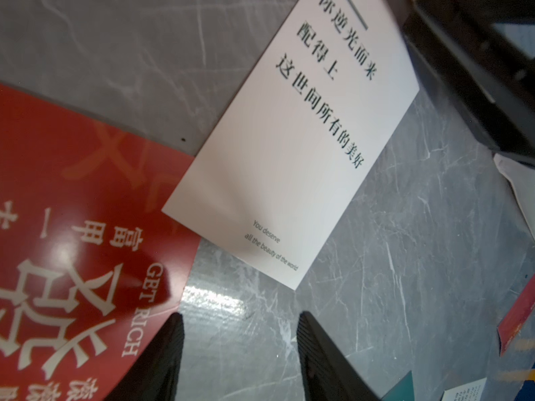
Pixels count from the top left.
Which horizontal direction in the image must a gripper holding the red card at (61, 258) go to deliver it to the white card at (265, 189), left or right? right
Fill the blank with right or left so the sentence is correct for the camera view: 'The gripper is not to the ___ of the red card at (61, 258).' left
